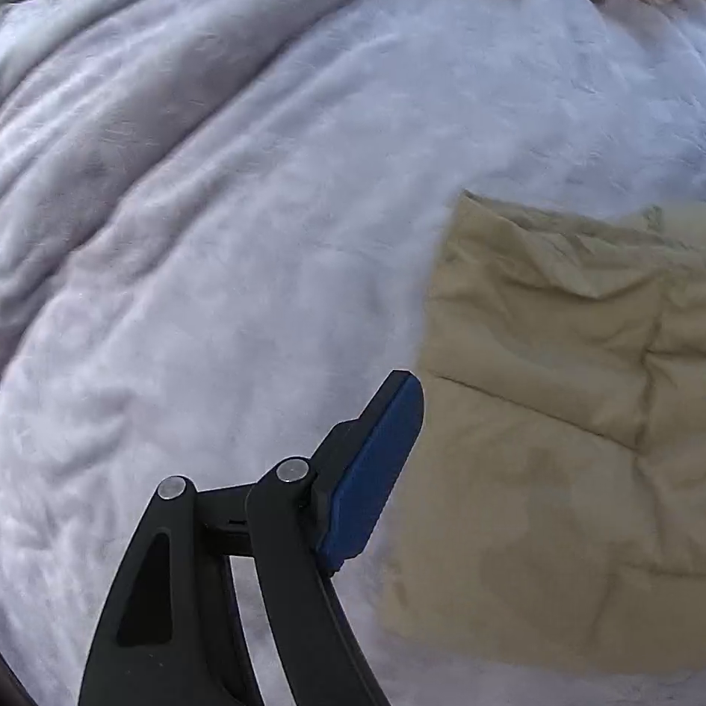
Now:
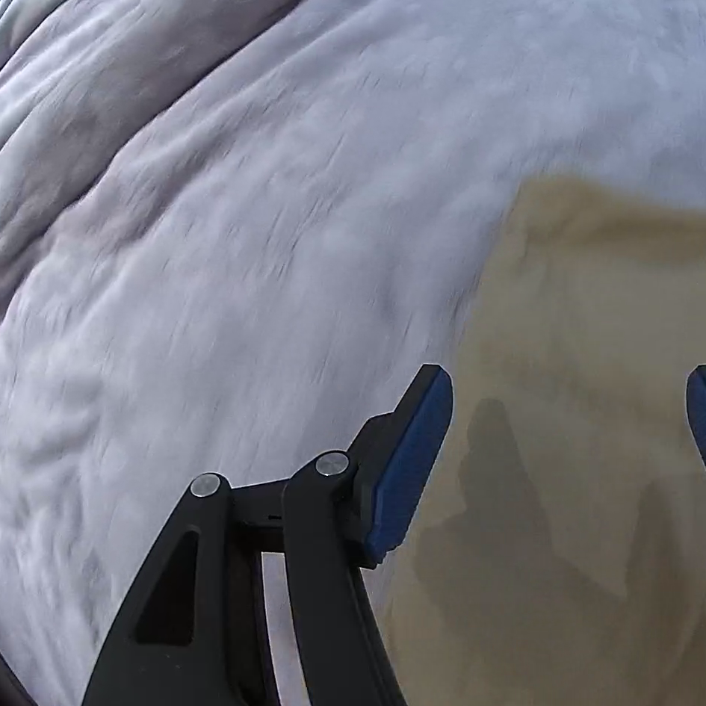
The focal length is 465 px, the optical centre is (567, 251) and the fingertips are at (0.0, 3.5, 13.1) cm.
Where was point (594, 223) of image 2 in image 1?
[514, 238]
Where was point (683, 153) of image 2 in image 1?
[591, 171]
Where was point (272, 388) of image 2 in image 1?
[290, 381]
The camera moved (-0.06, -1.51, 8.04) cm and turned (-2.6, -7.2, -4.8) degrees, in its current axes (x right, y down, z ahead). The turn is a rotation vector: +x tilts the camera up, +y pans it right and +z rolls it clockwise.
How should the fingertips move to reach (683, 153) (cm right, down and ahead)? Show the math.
In image 1: (591, 171)
Lens distortion: too large to triangulate
Depth ≈ 27.1 cm
Right of the camera ≈ 7.0 cm
Down from the camera ≈ -5.9 cm
From the fingertips = (right, down, depth) - fingertips = (7.0, -5.9, 27.1) - (0.0, 3.5, 13.1) = (7.0, -9.4, 14.0) cm
Is that point where the fingertips would close? no
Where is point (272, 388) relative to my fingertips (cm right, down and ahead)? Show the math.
In image 1: (290, 381)
Lens distortion: noticeable, but triangulation still works here
Corrected for the turn = (290, 381) rotated by (2.6, 7.2, 4.8) degrees = (358, 332)
Shift in x = 358 - 272 = 86 px
Pixels from centre = 358 - 567 = -209 px
Depth = (focal length × move right - pixels from centre × move ahead) / shift = (465 × (-0.06) - (-209) × 8.04) / 86 = (-27.9 - (-1680.36)) / 86 = 1652.46 / 86 = 19.2 cm
Right of the camera ≈ -14.9 cm
Down from the camera ≈ 6.9 cm
From the fingertips = (right, down, depth) - fingertips = (-14.9, 6.9, 19.2) - (0.0, 3.5, 13.1) = (-14.9, 3.4, 6.1) cm
Is that point where the fingertips would close? no
